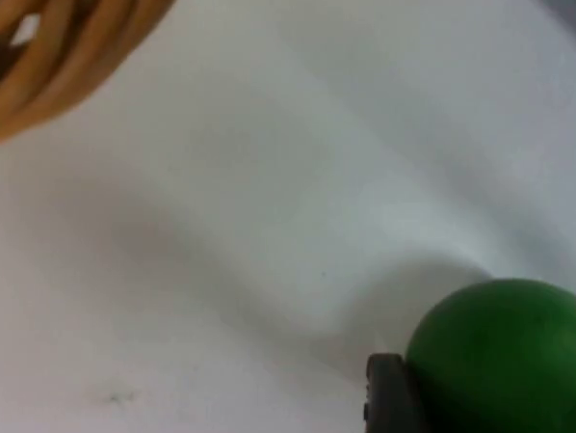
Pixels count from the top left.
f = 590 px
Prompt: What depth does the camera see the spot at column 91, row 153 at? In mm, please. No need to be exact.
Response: 124

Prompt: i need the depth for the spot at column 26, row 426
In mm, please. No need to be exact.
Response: 119

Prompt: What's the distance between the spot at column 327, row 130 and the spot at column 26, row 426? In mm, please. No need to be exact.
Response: 88

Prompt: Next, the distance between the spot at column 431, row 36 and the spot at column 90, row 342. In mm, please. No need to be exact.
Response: 100

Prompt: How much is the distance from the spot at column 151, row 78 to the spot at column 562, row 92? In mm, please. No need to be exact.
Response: 94

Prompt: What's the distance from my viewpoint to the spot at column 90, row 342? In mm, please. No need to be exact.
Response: 122

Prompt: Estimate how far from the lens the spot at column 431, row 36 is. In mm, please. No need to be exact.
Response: 136

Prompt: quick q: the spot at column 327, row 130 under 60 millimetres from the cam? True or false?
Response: false

